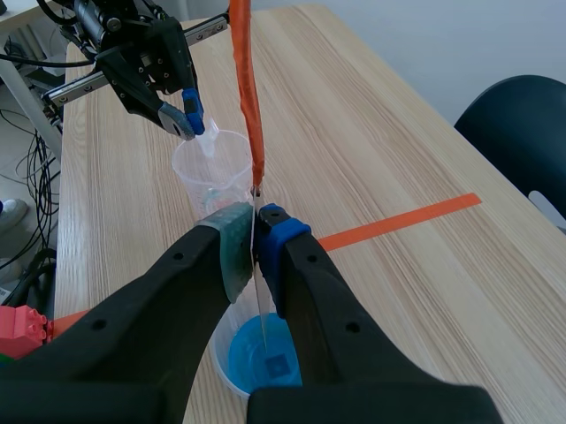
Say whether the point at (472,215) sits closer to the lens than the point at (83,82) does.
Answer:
No.
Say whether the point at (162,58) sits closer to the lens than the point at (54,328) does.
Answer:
Yes.
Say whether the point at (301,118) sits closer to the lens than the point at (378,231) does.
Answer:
No.
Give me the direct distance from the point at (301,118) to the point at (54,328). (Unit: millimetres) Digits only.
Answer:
439
